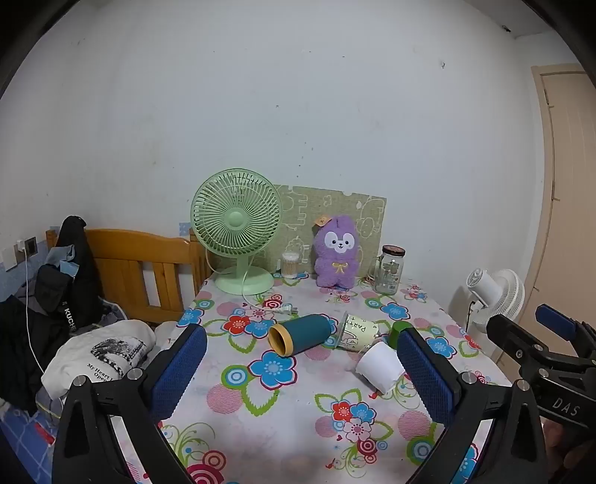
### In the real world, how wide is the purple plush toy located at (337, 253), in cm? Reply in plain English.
Edge to edge, the purple plush toy located at (337, 253) spans 13.7 cm.

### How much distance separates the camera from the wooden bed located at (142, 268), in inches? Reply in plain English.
Looking through the camera, the wooden bed located at (142, 268) is about 28.0 in away.

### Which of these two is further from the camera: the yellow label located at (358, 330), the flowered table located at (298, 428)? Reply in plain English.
Of the yellow label located at (358, 330) and the flowered table located at (298, 428), the more distant from the viewpoint is the yellow label.

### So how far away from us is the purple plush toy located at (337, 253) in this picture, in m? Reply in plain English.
The estimated depth of the purple plush toy located at (337, 253) from the camera is 0.660 m.

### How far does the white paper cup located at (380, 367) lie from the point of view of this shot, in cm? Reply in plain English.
The white paper cup located at (380, 367) has a depth from the camera of 31.1 cm.

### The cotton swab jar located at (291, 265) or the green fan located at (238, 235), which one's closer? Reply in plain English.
Out of the green fan located at (238, 235) and the cotton swab jar located at (291, 265), closest to the camera is the green fan.

